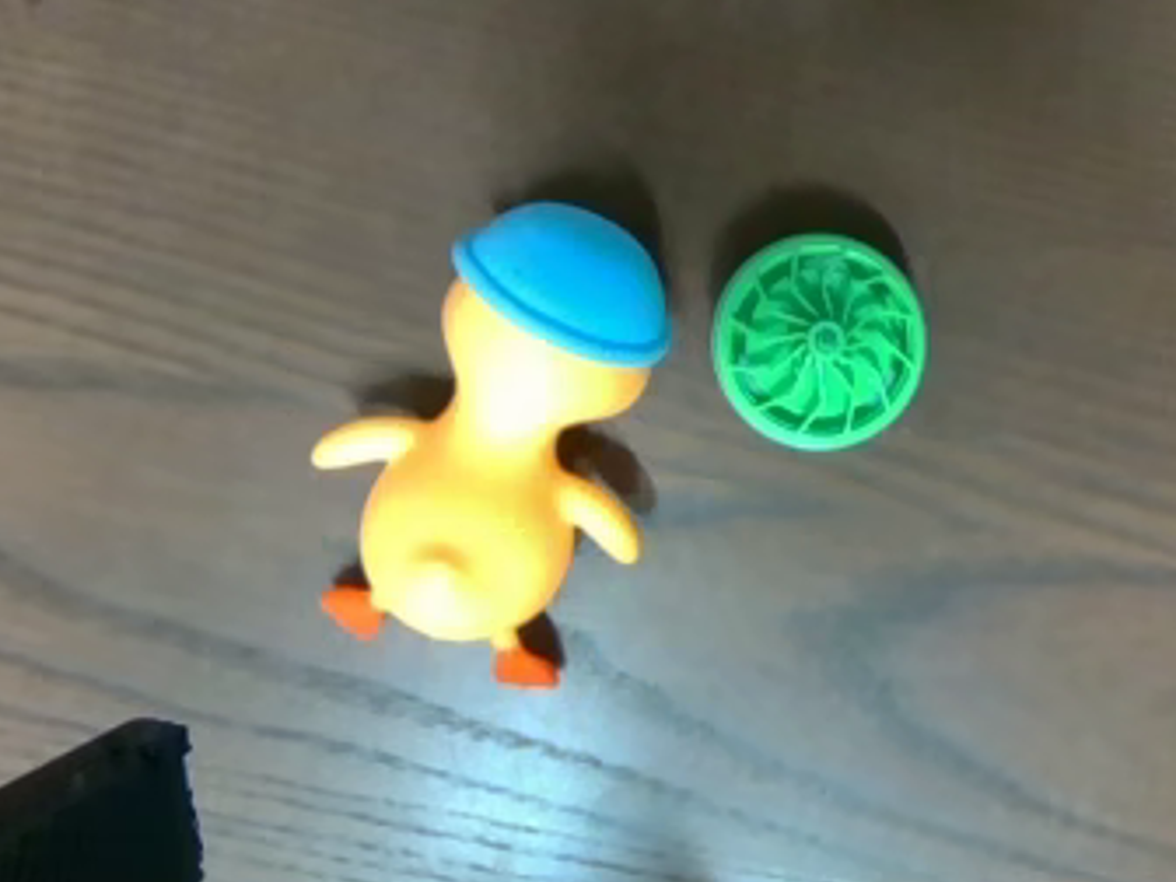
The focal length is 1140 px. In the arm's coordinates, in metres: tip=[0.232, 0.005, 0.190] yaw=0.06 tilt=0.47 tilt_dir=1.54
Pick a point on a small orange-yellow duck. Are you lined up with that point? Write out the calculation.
Small orange-yellow duck: pixel (554, 309)
Where the gripper would land: (681, 520)
Offset right in the image ≈ -0.028 m
Offset up in the image ≈ 0.051 m
Image right, in the arm's axes = (cos(yaw), sin(yaw)) = (cos(0.06), sin(0.06)) = (0.998, 0.060)
Image up, in the arm's axes = (-sin(yaw), cos(yaw)) = (-0.060, 0.998)
Move = offset right × image right + offset up × image up = -0.028 × (0.998, 0.060) + 0.051 × (-0.060, 0.998) = (-0.031, 0.049) m
New position = tip + move = (0.232, 0.005) + (-0.031, 0.049) = (0.201, 0.054) m
Distance to move = √((-0.031)² + 0.049²) = 0.058 m
Lined up (within 0.02 m)? 0.058 ≥ 0.02, so no
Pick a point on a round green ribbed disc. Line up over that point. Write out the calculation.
Round green ribbed disc: pixel (820, 316)
Where the gripper would land: (681, 520)
Offset right in the image ≈ 0.033 m
Offset up in the image ≈ 0.052 m
Image right, in the arm's axes = (cos(yaw), sin(yaw)) = (cos(0.06), sin(0.06)) = (0.998, 0.060)
Image up, in the arm's axes = (-sin(yaw), cos(yaw)) = (-0.060, 0.998)
Move = offset right × image right + offset up × image up = 0.033 × (0.998, 0.060) + 0.052 × (-0.060, 0.998) = (0.030, 0.054) m
New position = tip + move = (0.232, 0.005) + (0.030, 0.054) = (0.262, 0.059) m
Distance to move = √(0.030² + 0.054²) = 0.062 m
Lined up before moving (within 0.02 m)? 0.062 ≥ 0.02, so no
